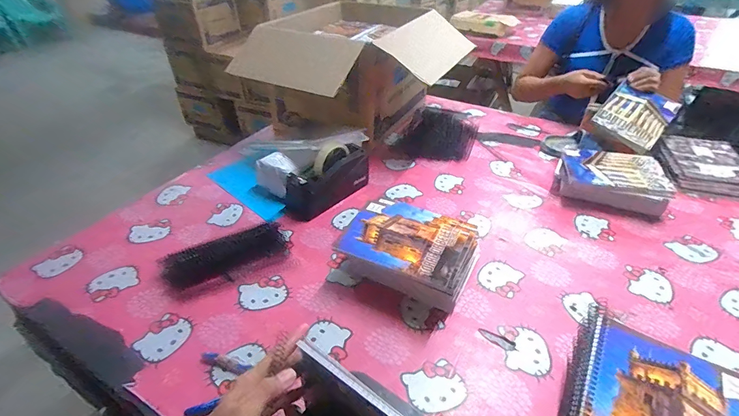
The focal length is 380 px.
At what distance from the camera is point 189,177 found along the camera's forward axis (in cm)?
96.4

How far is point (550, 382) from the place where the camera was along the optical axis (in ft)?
1.806

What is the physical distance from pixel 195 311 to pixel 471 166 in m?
0.738

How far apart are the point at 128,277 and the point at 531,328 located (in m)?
0.710

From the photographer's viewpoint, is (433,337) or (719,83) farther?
(719,83)

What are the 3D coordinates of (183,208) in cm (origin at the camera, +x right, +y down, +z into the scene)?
(-42.8, 0.1, 87.3)

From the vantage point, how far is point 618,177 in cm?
85.4

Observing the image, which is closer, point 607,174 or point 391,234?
point 391,234

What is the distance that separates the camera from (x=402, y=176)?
986 mm

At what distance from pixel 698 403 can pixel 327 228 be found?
2.010ft

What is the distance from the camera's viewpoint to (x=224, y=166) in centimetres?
98.8

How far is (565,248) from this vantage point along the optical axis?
2.534ft

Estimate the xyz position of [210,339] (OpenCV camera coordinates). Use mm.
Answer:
(-250, 205, 599)

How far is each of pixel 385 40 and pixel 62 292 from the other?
85.3cm

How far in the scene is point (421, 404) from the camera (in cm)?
52.6

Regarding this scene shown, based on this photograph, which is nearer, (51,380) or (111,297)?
(111,297)

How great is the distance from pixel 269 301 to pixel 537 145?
2.830 feet

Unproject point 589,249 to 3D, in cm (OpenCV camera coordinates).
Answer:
(43.2, 8.1, 77.1)

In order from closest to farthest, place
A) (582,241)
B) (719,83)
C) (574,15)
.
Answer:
(582,241) → (574,15) → (719,83)

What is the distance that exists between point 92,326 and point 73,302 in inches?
3.08

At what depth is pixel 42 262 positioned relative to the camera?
2.407 ft

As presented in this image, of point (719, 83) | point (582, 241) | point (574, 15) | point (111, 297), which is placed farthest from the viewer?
point (719, 83)

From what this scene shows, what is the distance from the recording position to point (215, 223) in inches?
32.78
